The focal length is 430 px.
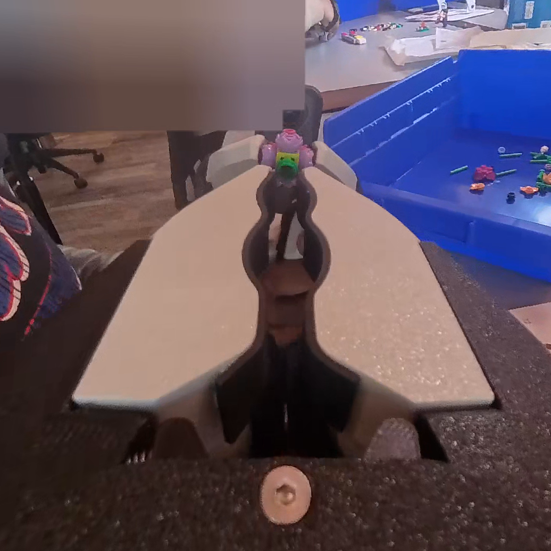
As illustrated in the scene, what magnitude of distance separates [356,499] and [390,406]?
0.017 metres

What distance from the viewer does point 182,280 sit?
88mm

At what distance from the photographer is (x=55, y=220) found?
2.198 meters

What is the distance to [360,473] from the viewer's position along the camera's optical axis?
0.057m

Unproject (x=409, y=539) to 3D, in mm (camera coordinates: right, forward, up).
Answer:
(15, 52, -28)

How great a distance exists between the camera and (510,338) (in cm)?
7.6

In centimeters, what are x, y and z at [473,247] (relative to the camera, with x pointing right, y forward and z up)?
(15.3, 32.4, 2.5)

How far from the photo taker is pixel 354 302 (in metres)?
0.082

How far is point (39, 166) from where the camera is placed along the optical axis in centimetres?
262.8

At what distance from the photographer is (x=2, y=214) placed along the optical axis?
229 mm

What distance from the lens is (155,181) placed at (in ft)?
7.860

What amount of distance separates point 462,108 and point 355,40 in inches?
23.11

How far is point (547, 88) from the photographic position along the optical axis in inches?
17.60

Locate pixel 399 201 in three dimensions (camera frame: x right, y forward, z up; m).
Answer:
(0.102, 0.338, 0.064)

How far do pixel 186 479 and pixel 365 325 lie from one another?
0.123ft
